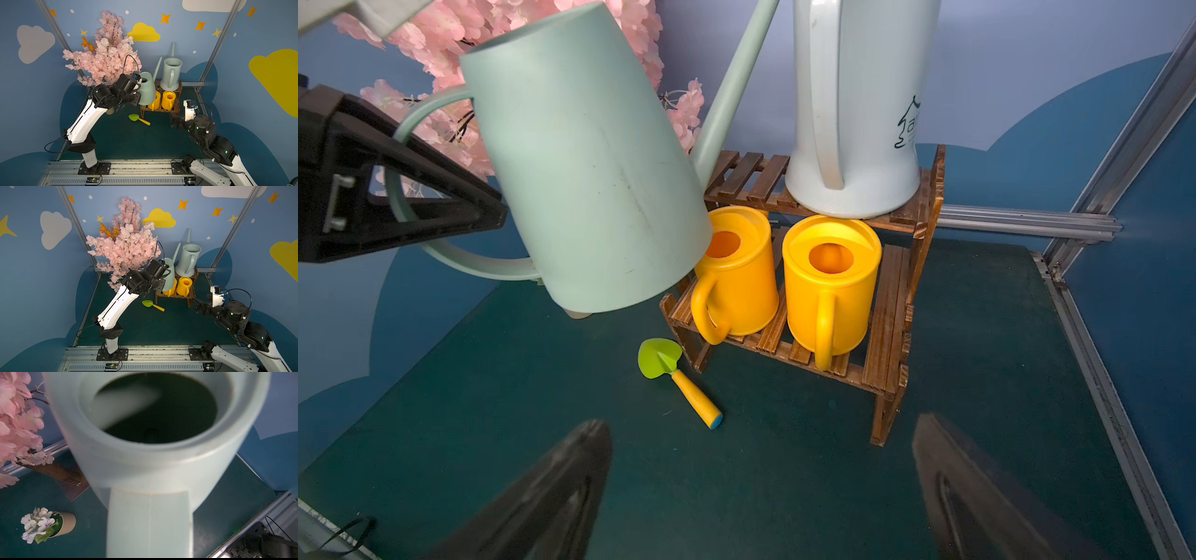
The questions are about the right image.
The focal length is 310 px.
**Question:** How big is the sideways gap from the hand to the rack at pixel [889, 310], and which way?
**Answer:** right by 172 mm

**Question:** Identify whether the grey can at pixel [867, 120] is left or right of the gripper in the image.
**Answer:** right

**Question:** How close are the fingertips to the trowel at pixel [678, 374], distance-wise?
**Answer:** approx. 445 mm

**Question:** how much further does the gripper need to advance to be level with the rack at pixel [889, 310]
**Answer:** approx. 261 mm

